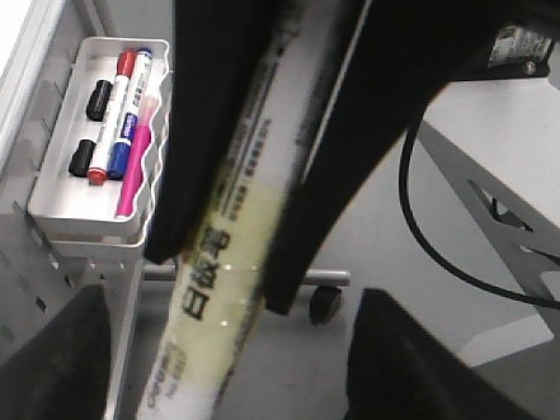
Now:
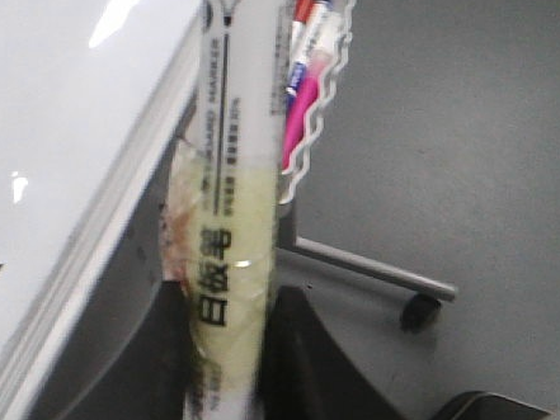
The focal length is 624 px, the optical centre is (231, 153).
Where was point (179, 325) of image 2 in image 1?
on the gripper
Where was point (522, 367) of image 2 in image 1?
[422, 328]
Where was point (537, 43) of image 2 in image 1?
hidden
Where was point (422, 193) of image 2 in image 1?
hidden
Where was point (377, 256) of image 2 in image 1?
hidden
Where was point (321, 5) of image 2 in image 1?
[143, 56]
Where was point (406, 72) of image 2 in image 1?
hidden
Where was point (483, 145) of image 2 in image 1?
hidden
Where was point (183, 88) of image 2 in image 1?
out of view
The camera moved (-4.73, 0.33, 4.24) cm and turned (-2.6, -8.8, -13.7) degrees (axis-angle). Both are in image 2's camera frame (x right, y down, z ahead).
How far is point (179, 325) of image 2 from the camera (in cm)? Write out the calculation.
Same point in image 1: it moves with the camera, so can't triangulate
Depth by eye ≈ 9.5 cm
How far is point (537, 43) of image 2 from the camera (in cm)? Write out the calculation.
Same point in image 1: hidden, so can't triangulate
Depth by eye ≈ 146.0 cm
